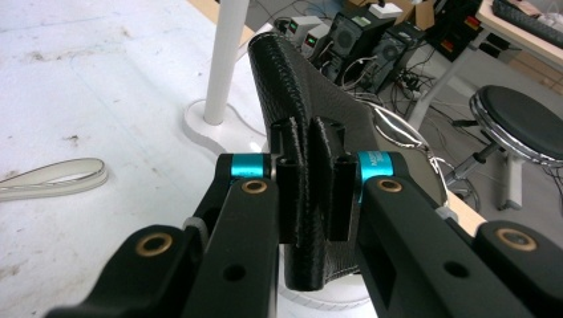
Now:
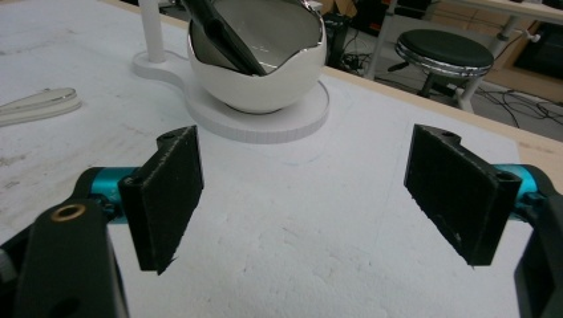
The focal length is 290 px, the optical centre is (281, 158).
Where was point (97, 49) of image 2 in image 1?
[148, 73]
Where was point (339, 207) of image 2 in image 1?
out of view
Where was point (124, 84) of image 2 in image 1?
[166, 147]
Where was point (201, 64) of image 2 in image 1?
hidden
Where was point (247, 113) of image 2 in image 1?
hidden
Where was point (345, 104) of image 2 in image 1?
hidden
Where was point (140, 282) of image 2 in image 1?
out of view
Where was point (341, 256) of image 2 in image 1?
out of view
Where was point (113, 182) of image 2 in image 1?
on the gripper
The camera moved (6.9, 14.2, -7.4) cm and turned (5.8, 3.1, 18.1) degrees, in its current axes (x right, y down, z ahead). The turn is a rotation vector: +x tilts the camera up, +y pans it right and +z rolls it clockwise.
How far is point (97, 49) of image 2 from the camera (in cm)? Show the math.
Match in image 1: (148, 73)
Lens distortion: small
Without the rotation = (148, 73) rotated by (-5.8, -3.1, -18.1) degrees = (115, 150)
Shift in y = 150 - 49 = 101 px
Pixels from centre = 150 - 158 = -8 px
Depth = (focal length * move down - pixels from centre * move ahead) / shift = (290 * 14.2 - (-8) * (-7.4)) / 101 = (4118 - 59.2) / 101 = 4058.8 / 101 = 40.2 cm
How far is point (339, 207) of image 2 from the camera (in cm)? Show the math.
Match in image 1: out of view, so can't triangulate
Depth by eye: about 23.8 cm
